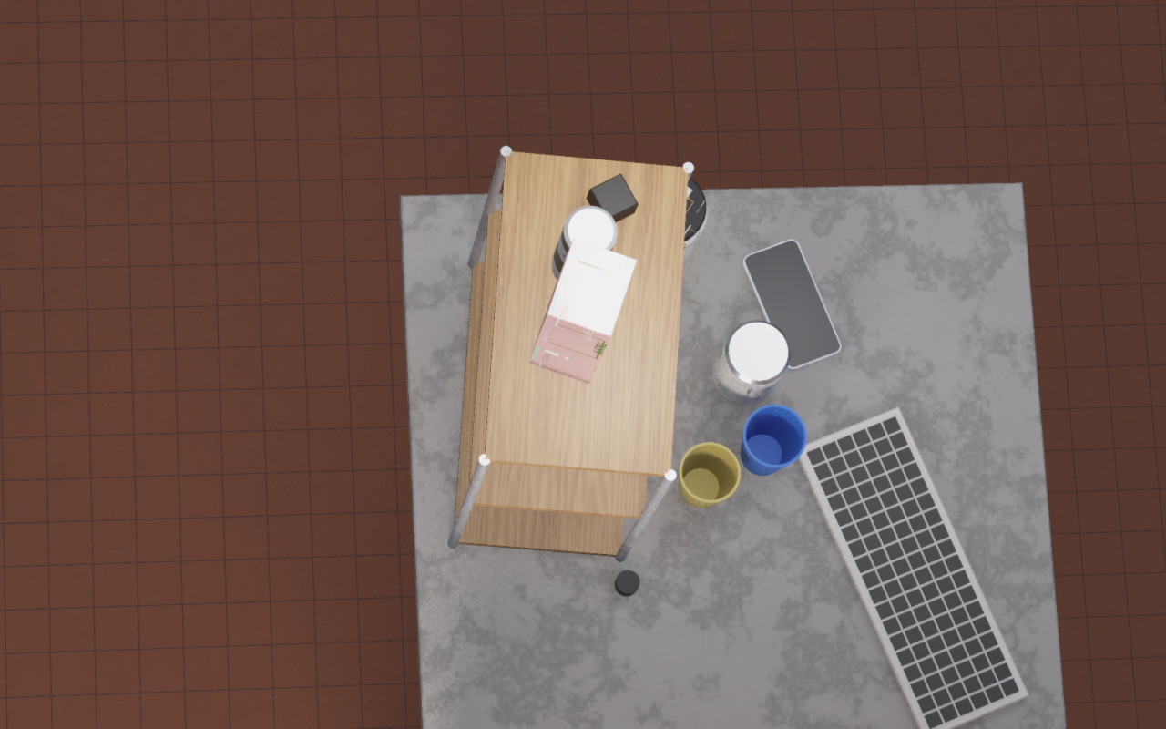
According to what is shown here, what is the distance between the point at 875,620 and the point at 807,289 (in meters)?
0.388

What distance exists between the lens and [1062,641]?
17.215ft

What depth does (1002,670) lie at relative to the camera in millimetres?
4299

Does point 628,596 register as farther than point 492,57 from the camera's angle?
No

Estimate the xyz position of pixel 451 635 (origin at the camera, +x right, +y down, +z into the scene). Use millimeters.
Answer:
(-146, 300, 4261)

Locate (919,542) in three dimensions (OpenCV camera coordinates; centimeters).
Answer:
(37.8, 20.0, 432.4)

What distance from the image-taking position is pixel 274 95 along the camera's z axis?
531.2 centimetres

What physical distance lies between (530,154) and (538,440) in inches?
11.79

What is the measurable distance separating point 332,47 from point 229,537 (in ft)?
2.312

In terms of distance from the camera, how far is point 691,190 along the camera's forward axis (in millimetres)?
4288

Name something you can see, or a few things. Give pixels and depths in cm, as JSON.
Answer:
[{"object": "phone", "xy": [792, 302], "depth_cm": 438.4}, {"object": "can", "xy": [751, 362], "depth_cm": 425.6}]

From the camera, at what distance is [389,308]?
5258 mm

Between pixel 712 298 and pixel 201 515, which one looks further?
pixel 201 515

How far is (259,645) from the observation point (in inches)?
201.98

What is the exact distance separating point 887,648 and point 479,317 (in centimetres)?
58.9

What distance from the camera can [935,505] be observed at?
4.339 meters

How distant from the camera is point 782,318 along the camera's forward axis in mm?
4378

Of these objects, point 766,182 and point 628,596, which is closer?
point 628,596
